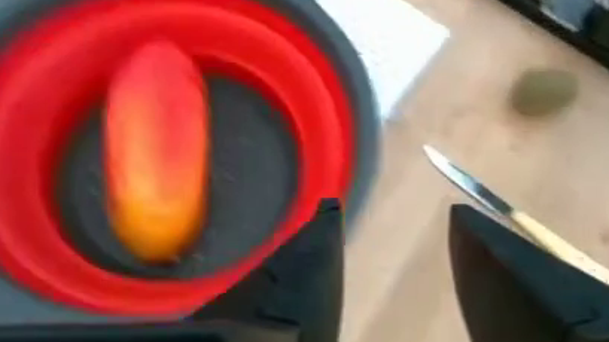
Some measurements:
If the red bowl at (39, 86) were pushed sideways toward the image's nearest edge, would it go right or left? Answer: Left.
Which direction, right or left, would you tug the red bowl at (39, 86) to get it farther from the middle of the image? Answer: Left.
